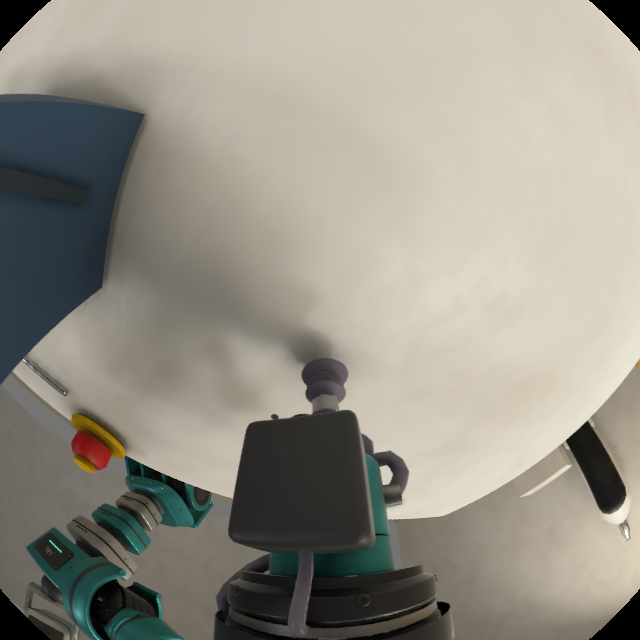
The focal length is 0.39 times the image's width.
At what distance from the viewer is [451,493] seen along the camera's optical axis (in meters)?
0.326

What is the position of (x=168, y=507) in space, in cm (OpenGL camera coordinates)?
(-39.4, -48.8, -44.2)

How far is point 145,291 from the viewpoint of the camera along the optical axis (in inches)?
4.70

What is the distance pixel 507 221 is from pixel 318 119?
0.106 metres

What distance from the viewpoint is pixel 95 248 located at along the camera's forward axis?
0.089 meters

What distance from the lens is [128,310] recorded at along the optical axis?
0.125m

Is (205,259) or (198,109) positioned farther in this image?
(205,259)

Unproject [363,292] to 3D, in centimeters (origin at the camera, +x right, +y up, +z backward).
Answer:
(2.2, 1.4, -12.3)

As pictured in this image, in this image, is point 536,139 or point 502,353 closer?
point 536,139

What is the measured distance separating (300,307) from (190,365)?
0.282 ft

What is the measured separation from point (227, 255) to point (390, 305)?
8.5cm

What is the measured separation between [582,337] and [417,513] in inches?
17.91

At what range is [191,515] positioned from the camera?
1.513 feet

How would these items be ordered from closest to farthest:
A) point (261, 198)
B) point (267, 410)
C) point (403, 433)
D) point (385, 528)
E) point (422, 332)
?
1. point (385, 528)
2. point (261, 198)
3. point (422, 332)
4. point (267, 410)
5. point (403, 433)

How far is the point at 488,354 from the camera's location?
0.486ft

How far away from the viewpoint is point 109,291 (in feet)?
0.387

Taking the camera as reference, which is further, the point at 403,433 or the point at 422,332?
the point at 403,433

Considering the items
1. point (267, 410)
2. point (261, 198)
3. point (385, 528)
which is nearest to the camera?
point (385, 528)

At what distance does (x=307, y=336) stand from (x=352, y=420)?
0.080 meters

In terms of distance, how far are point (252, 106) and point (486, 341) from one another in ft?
0.606

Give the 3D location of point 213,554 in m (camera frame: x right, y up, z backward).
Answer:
(-1.684, -3.707, -2.488)

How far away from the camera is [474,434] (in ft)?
0.682

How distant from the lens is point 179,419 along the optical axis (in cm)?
18.3
